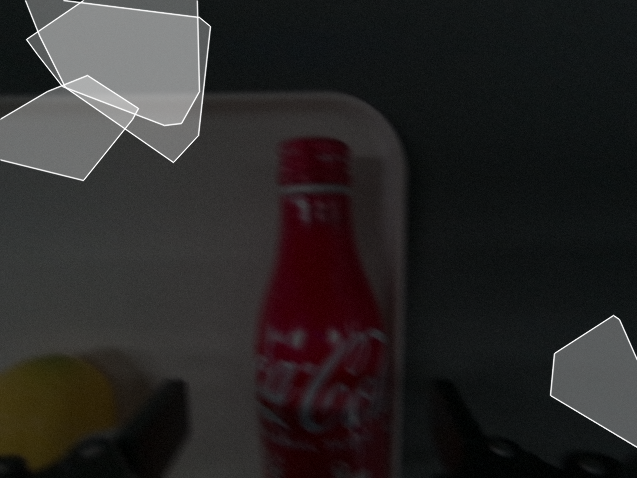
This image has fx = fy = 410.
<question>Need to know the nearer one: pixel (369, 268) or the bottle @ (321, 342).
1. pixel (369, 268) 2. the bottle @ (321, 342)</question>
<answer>2.</answer>
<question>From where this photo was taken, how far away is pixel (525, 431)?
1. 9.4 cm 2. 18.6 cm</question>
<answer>2.</answer>
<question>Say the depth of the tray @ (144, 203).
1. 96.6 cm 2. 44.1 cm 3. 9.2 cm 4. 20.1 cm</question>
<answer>4.</answer>
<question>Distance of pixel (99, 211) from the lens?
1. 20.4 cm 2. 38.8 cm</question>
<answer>1.</answer>
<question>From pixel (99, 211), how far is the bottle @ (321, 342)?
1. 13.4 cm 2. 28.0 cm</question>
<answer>1.</answer>
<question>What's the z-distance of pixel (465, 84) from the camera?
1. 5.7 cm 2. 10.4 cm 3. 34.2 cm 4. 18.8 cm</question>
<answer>4.</answer>
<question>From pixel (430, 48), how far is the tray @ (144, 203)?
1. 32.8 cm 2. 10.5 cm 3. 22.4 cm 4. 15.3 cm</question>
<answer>4.</answer>
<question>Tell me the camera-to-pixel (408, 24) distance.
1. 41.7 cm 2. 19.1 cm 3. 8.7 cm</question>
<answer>2.</answer>
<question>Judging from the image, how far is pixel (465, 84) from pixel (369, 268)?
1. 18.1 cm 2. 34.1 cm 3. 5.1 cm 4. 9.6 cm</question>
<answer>4.</answer>
